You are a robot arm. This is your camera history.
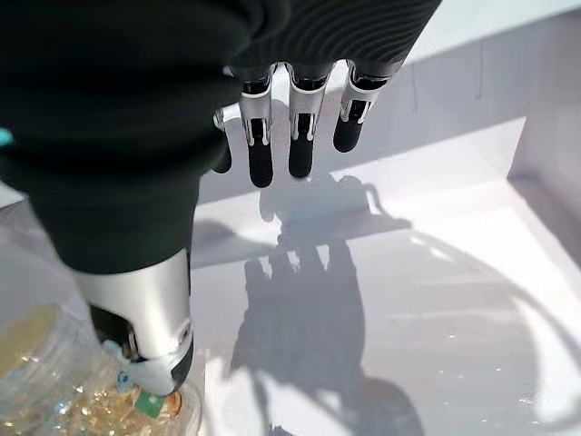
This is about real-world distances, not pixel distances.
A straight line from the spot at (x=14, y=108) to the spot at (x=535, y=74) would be 169 mm long.
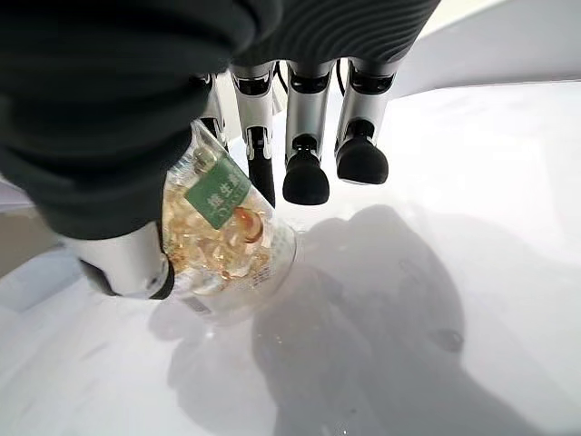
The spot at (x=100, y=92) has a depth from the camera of 36 mm.
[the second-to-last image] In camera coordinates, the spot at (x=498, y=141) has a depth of 151 mm.
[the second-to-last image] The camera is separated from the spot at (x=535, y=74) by 117 mm.
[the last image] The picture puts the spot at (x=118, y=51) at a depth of 34 mm.
